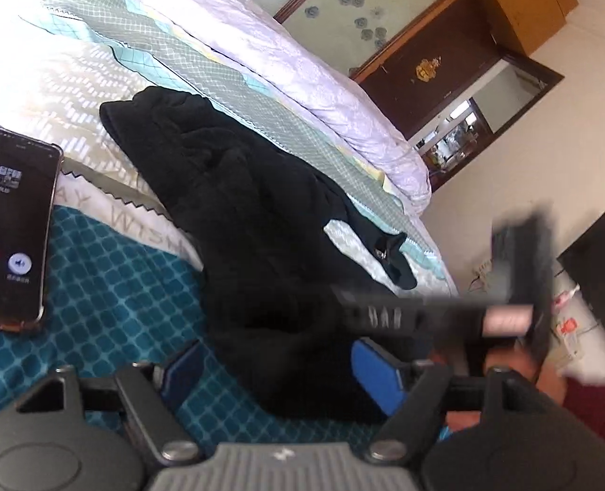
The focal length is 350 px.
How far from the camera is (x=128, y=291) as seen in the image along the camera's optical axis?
207 millimetres

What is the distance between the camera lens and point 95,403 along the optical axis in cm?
7.9

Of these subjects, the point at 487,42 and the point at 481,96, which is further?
the point at 481,96

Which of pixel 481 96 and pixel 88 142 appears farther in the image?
pixel 481 96

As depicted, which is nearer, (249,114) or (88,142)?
(88,142)

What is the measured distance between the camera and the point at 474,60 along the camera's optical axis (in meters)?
2.39

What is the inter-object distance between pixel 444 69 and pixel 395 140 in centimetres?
164.9

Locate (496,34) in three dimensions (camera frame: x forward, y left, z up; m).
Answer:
(2.209, -1.636, 1.777)

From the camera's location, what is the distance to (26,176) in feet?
0.60

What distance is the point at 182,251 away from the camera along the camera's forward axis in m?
0.27

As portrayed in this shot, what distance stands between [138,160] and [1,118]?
5.49 inches

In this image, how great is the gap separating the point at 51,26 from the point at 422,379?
1.877 ft

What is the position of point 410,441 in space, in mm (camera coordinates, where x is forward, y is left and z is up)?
(61, -22, -39)

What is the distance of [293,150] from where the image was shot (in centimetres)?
71.3

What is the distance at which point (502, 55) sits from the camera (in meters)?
2.38

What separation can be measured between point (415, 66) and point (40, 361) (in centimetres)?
288.9

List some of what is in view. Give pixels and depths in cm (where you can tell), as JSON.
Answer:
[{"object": "bed", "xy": [96, 298], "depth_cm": 18.5}, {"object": "black pants", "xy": [256, 204]}]

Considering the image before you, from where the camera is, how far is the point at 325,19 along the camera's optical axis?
1.95 m
